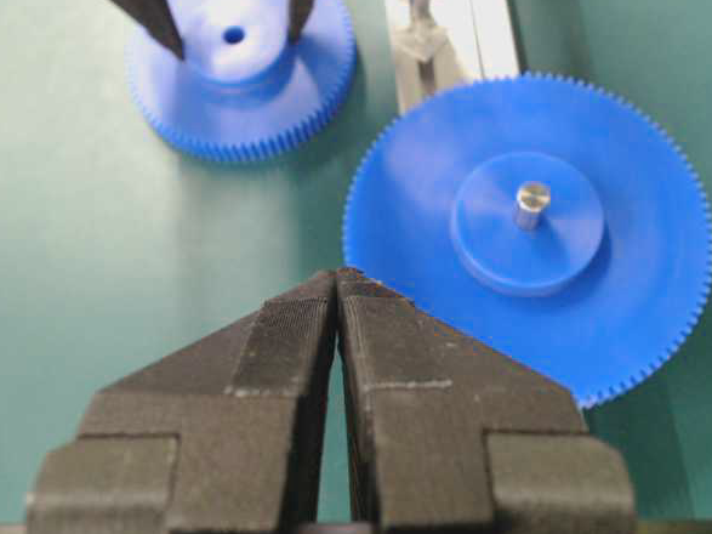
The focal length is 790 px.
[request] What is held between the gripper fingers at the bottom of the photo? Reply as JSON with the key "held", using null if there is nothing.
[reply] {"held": null}
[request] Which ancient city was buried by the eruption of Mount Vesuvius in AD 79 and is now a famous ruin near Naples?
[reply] Pompeii
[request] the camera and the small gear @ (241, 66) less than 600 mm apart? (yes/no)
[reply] Yes
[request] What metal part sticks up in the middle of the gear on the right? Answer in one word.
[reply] Pin
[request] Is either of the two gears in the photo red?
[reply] No, both gears are blue.
